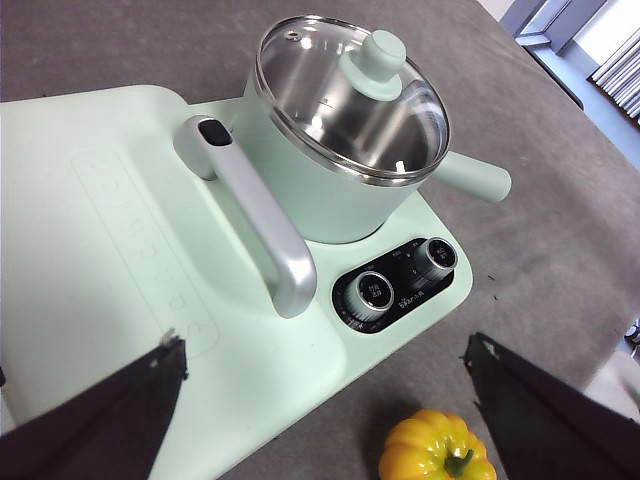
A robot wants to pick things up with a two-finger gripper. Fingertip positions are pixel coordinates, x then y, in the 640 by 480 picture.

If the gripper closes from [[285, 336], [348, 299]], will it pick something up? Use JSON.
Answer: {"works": false, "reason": "misses"}

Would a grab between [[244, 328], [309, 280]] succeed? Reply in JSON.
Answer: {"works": false, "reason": "off_balance"}

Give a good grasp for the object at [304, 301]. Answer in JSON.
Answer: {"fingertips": [[212, 264], [318, 251]]}

